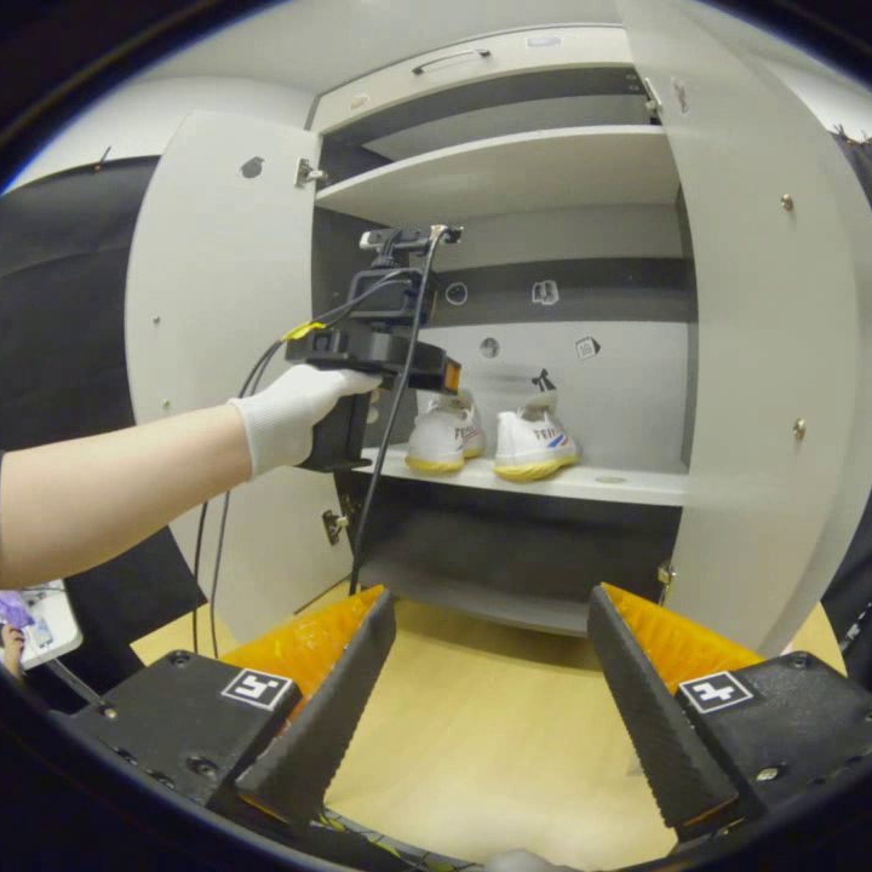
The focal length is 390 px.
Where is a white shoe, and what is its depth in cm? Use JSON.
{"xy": [446, 443], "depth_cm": 39.6}
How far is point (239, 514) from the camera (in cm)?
36.5
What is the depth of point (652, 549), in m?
0.612
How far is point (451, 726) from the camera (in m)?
0.349
